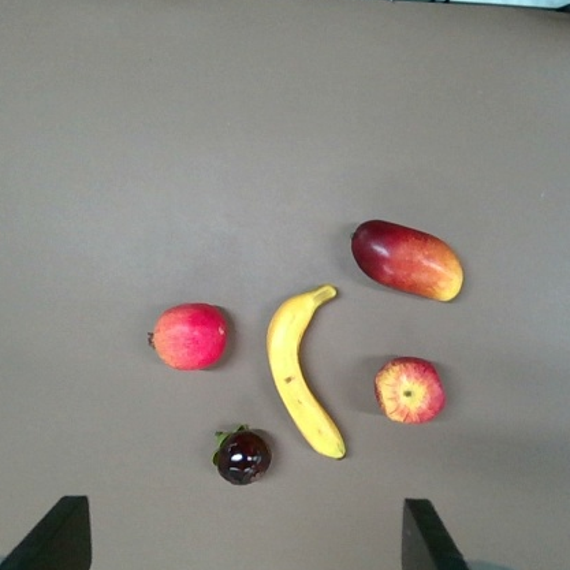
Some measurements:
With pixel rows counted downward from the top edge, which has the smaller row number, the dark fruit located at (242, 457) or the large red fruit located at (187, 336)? The large red fruit.
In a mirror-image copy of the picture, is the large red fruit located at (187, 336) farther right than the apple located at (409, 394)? Yes.
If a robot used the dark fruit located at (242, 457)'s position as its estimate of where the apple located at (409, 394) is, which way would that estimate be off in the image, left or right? Left.
